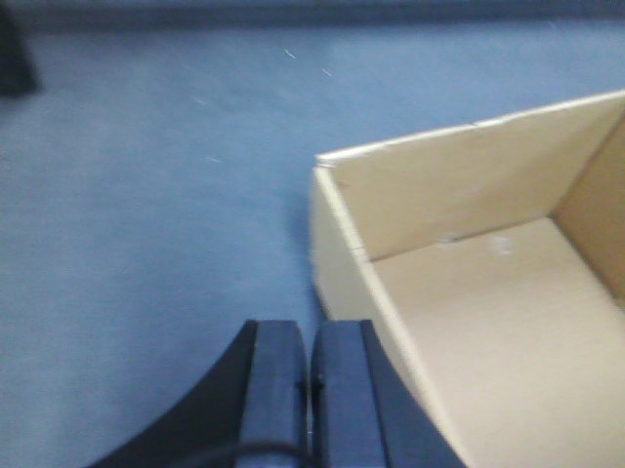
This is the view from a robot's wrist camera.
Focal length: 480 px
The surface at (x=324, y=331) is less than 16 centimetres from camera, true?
Yes.
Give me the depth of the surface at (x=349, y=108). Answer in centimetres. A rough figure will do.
Approximately 69 centimetres.
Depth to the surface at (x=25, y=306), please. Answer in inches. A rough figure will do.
Approximately 19 inches.
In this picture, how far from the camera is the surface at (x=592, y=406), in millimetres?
Approximately 429 millimetres.
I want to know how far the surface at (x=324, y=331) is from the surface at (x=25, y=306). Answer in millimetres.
Approximately 484 millimetres.
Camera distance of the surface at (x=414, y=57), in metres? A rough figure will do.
Approximately 0.78 metres.
